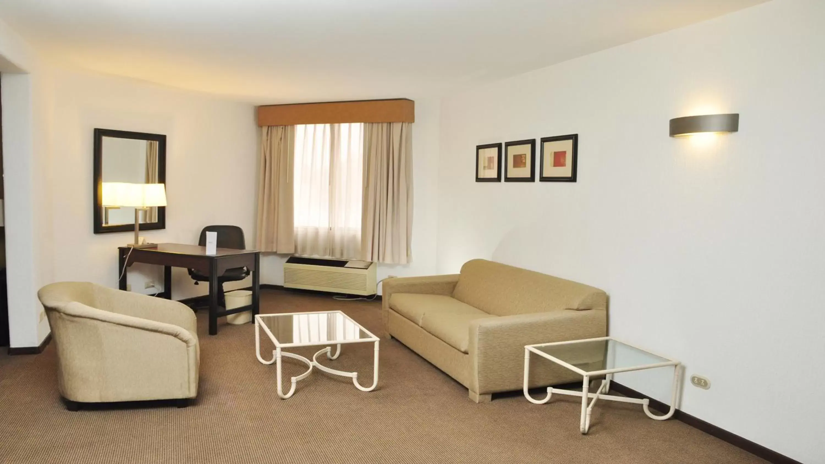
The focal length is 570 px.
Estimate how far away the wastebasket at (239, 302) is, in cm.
520.7
